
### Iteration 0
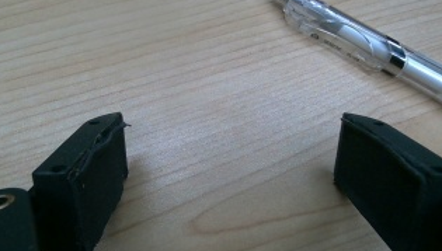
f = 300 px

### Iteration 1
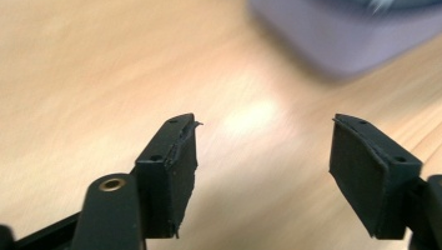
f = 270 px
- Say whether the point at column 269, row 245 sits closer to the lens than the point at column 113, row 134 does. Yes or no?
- Yes
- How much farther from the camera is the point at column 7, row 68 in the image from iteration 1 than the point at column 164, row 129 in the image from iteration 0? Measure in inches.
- 1.9 in
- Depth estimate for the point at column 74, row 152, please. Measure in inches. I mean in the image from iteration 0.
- 2.6 in
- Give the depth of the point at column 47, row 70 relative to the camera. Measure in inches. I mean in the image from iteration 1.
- 6.2 in
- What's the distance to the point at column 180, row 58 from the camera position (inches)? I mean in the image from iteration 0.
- 5.0 in
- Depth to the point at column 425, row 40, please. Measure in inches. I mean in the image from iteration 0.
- 5.5 in
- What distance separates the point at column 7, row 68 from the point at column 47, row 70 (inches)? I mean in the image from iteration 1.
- 0.9 in
